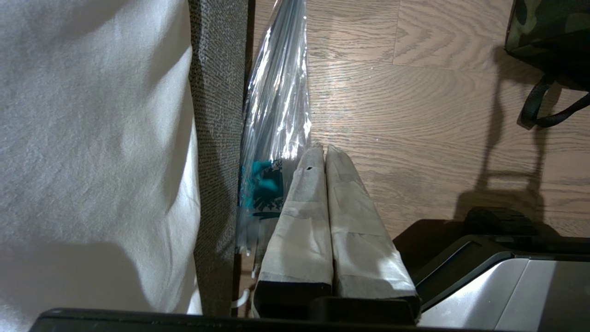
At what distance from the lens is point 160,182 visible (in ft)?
0.643

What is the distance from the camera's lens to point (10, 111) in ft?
0.359

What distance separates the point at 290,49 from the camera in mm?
514

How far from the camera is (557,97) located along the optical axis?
0.542 metres

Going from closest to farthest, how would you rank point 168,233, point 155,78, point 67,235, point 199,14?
1. point 67,235
2. point 155,78
3. point 168,233
4. point 199,14

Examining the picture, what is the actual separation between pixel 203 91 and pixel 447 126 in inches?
18.30

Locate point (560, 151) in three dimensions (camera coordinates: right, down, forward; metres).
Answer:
(0.505, -0.034, 0.560)

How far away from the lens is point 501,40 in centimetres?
52.7

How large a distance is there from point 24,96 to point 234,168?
312mm

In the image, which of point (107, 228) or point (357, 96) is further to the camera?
point (357, 96)

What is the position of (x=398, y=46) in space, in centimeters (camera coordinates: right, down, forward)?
(18.8, -22.3, 54.0)

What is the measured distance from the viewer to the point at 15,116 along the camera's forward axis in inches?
4.36

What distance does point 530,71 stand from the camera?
0.534 m

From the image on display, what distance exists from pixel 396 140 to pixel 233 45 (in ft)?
1.139

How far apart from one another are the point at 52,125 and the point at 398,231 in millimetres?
574

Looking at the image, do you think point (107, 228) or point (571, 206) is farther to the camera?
point (571, 206)

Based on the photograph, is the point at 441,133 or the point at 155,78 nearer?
the point at 155,78

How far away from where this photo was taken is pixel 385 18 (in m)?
0.535

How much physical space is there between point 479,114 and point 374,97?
0.198 meters

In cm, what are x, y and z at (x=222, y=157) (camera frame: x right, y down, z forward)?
(-8.7, -1.4, 35.6)

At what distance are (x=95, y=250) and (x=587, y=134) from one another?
77.8 cm

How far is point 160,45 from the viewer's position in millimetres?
190

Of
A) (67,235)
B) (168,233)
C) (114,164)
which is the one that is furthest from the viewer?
(168,233)
